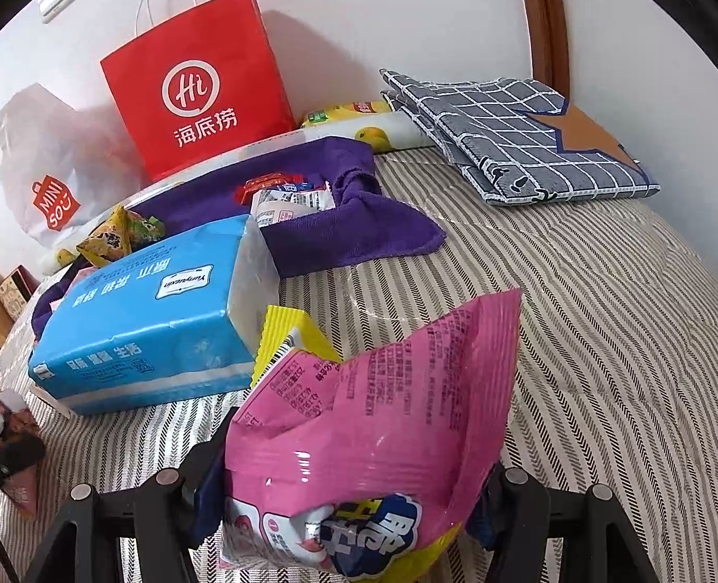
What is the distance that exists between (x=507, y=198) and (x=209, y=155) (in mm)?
376

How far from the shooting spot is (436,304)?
170 millimetres

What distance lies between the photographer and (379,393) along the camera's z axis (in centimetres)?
7.1

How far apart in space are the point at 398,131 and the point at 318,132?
0.094 meters

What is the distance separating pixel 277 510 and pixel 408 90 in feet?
1.278

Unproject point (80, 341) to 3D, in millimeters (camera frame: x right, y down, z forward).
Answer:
(-134, 19, 111)

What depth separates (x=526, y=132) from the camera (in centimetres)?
30.2

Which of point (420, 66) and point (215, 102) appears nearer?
point (215, 102)

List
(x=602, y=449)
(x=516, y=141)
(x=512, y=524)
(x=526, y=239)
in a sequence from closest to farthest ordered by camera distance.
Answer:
(x=512, y=524) < (x=602, y=449) < (x=526, y=239) < (x=516, y=141)

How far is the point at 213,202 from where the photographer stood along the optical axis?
0.334 metres

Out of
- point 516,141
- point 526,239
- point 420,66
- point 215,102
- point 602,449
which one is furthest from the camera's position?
point 420,66

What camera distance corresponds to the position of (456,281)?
18.1cm

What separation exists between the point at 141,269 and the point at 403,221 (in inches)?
6.26

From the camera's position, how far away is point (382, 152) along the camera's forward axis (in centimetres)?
37.5

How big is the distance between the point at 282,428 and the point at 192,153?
0.434m

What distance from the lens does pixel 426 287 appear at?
0.181m

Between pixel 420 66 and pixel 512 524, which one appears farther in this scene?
pixel 420 66

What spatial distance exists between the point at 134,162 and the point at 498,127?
517 mm

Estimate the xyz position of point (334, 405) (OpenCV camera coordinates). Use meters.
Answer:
(-0.006, 0.027, 0.072)

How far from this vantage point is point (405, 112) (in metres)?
0.363

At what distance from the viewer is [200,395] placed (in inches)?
5.63

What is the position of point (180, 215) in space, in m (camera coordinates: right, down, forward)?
(-0.210, -0.097, 0.334)

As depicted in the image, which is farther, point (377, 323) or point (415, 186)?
point (415, 186)
